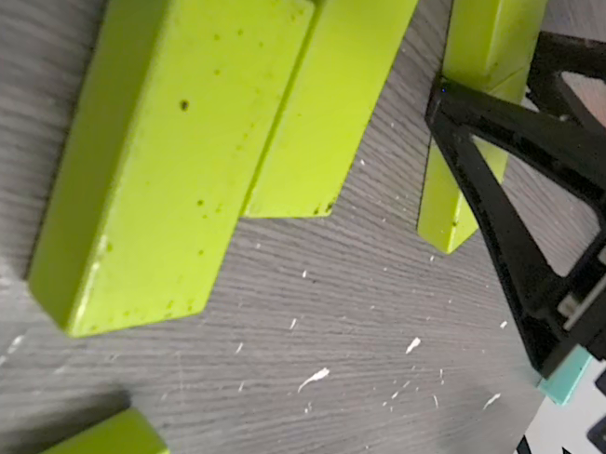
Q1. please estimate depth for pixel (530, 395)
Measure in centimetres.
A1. 60.7 centimetres

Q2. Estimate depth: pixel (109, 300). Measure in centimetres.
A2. 10.6 centimetres

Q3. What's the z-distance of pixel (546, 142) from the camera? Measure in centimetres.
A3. 15.0 centimetres

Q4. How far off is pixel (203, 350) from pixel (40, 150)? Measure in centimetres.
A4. 7.3 centimetres

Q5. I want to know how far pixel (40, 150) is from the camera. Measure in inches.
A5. 4.0 inches

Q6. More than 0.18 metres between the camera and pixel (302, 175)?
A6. No

